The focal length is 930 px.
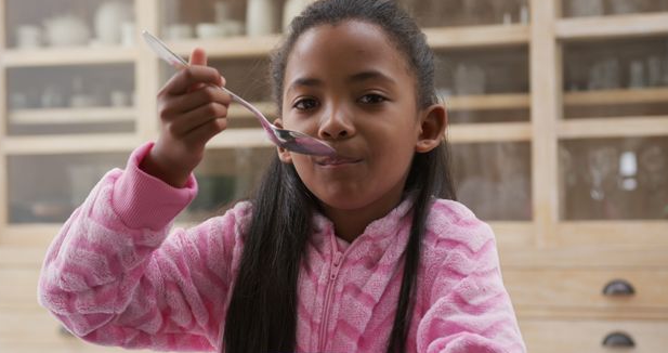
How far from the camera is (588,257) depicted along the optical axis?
6.81ft

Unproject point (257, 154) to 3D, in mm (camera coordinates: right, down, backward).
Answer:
(-208, -60, -2519)

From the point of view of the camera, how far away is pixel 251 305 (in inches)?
32.5

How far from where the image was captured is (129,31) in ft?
8.52

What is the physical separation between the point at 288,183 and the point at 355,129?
15cm

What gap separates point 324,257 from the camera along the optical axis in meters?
0.82

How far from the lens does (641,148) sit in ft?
7.55

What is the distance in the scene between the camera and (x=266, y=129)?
0.75 meters

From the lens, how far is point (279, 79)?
2.83 ft

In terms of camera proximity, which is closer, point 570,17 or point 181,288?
point 181,288

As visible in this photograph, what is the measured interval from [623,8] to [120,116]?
1.36 m

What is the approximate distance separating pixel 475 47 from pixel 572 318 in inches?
28.9

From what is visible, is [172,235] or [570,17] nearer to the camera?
[172,235]

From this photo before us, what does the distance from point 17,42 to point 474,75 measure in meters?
1.31

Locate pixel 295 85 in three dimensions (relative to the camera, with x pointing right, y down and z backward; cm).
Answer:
(-3, -8, -78)

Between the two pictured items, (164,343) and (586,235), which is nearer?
(164,343)

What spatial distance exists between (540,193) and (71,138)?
1304 millimetres

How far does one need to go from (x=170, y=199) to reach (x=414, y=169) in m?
0.27

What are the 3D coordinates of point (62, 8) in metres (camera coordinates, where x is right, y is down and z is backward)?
(-0.79, -0.49, -2.70)

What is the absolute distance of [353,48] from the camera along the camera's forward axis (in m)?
0.76

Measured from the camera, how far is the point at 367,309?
30.8 inches
